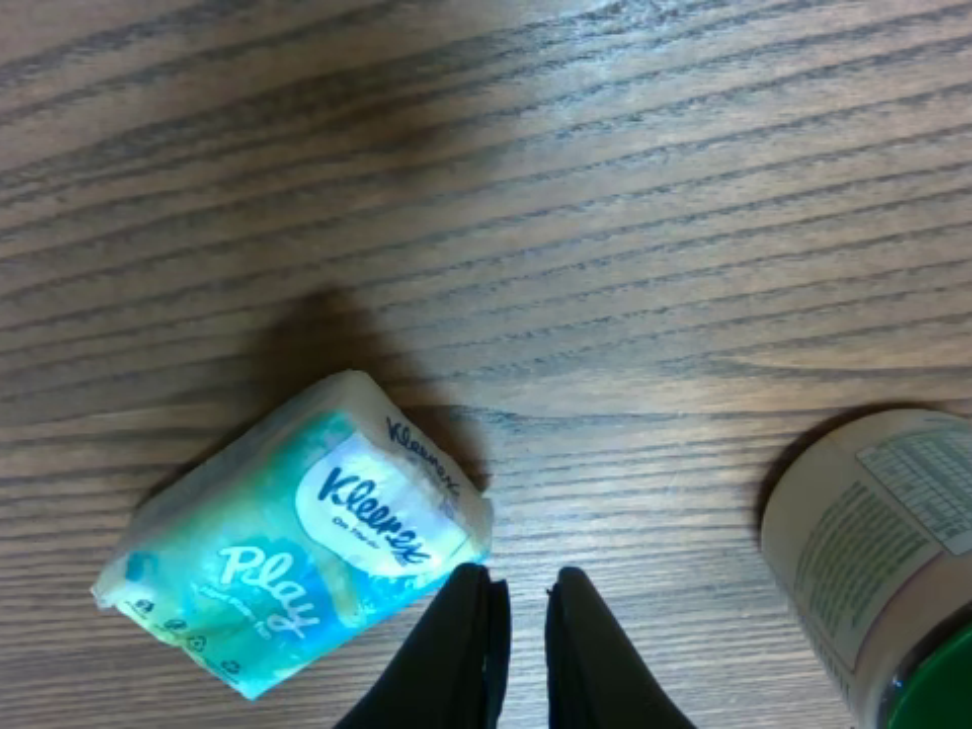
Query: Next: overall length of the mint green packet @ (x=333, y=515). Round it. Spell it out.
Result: three inches
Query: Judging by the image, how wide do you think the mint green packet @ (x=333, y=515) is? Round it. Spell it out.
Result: two inches
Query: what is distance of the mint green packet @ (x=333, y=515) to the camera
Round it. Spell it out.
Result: five inches
